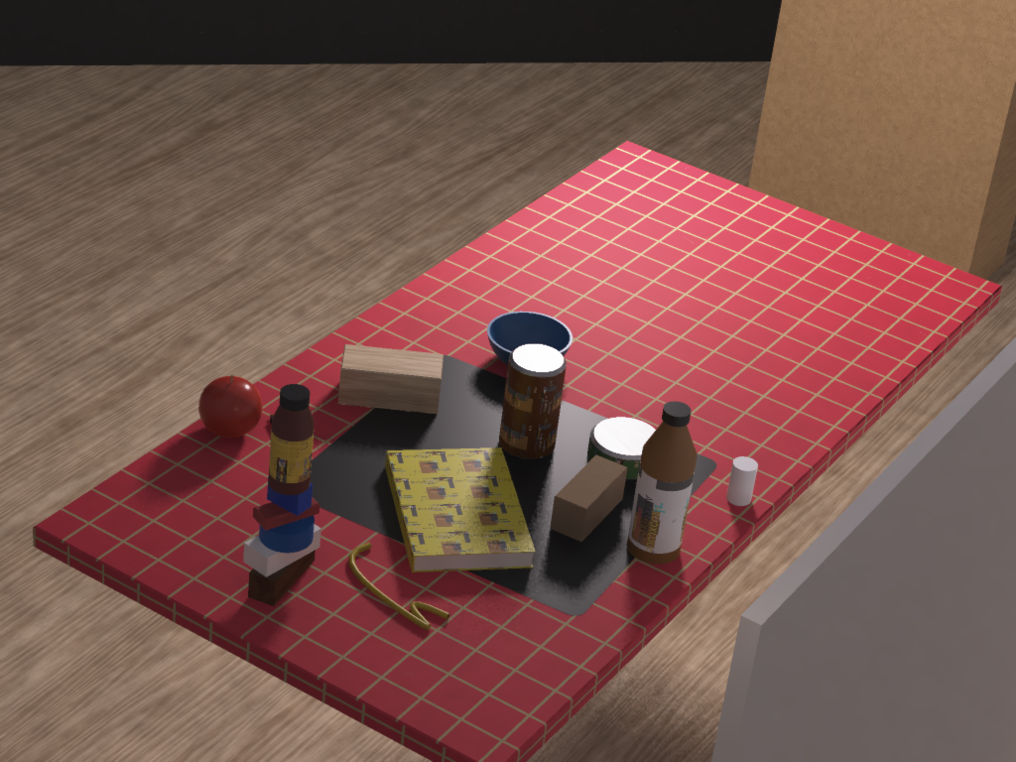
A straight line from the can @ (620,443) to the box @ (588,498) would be 0.14 m long.
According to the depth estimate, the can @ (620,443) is 2.67 m from the camera.
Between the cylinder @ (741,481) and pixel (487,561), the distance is 0.33 m.
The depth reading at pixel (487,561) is 2.50 m.
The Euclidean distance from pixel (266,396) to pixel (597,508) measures 0.44 m.
